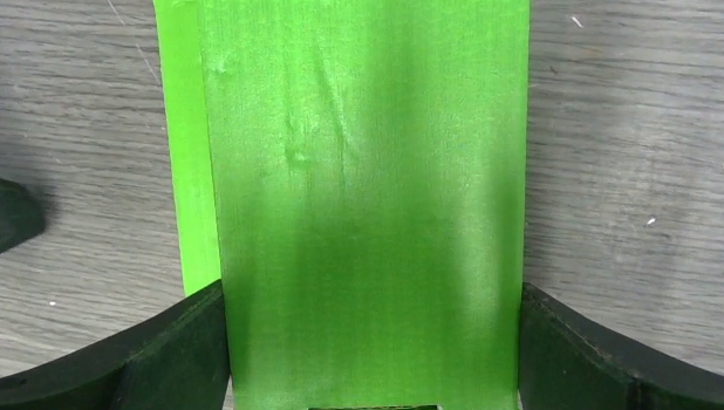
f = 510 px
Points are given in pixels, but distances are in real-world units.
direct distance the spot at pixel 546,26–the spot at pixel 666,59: 3.3 cm.
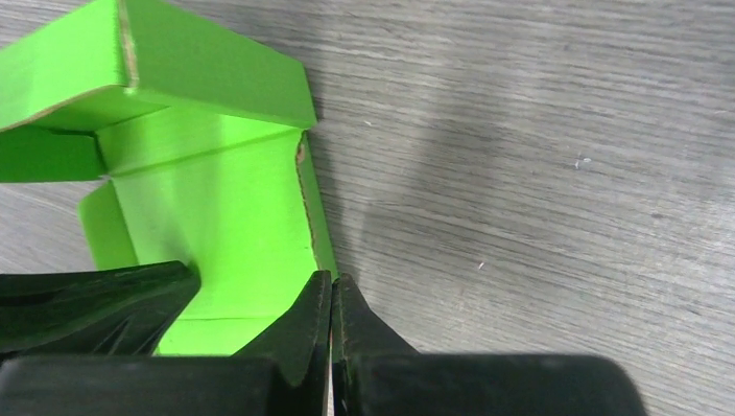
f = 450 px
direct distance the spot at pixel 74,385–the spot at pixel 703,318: 17.0 cm.
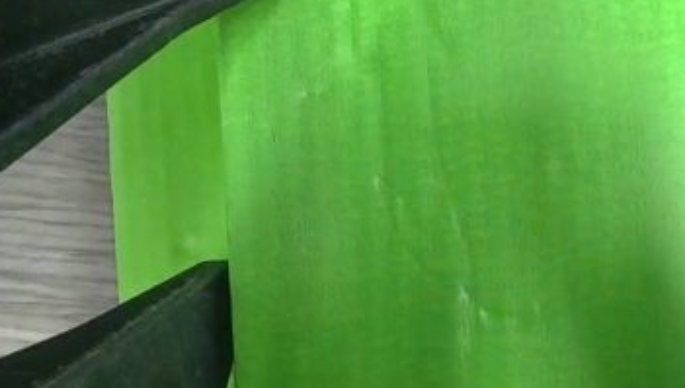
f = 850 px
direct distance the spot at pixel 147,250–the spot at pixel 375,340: 4.6 cm.
